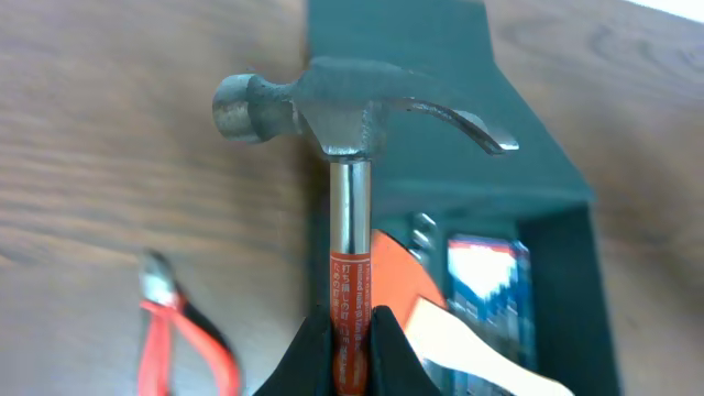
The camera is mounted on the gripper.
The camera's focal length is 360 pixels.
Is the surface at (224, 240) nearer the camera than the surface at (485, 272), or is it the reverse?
the surface at (224, 240)
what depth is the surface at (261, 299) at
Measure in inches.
approximately 9.7 in
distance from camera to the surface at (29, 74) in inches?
approximately 9.2 in
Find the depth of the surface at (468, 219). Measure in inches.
approximately 12.0 in
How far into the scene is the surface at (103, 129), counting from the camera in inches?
approximately 9.5 in
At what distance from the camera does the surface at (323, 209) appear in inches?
approximately 10.8 in
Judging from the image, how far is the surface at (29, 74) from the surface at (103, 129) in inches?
approximately 2.2 in
